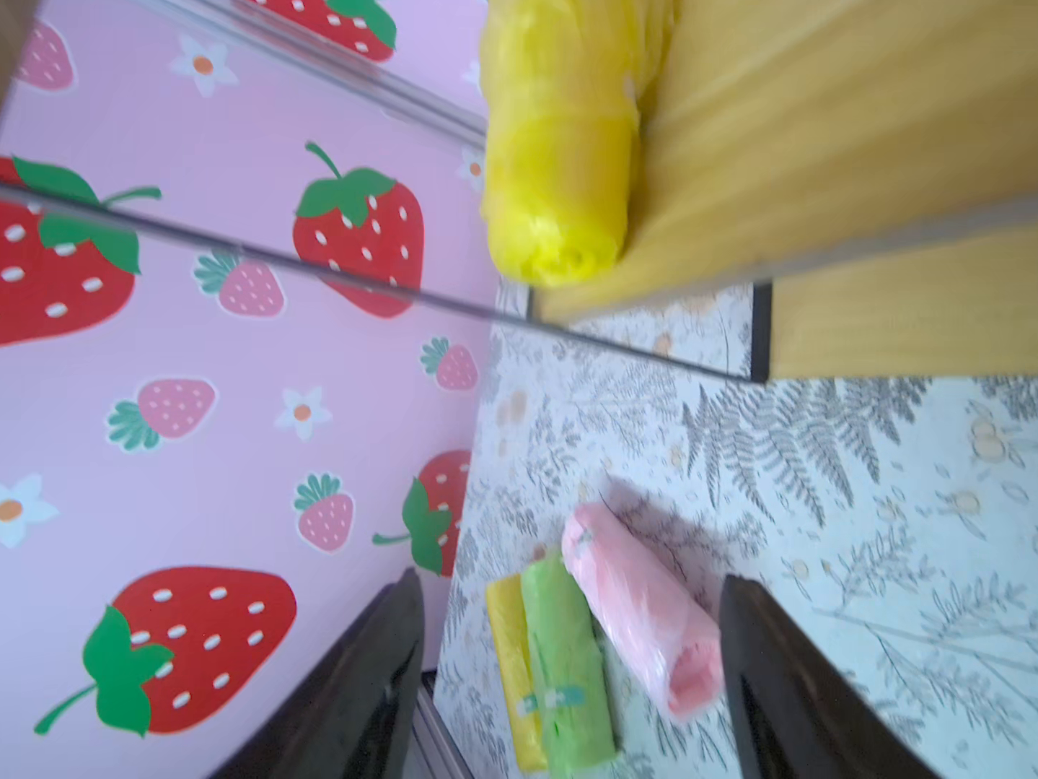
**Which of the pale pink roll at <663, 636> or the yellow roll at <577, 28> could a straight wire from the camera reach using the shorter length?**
the yellow roll

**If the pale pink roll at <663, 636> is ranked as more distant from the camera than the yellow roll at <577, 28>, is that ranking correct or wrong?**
correct

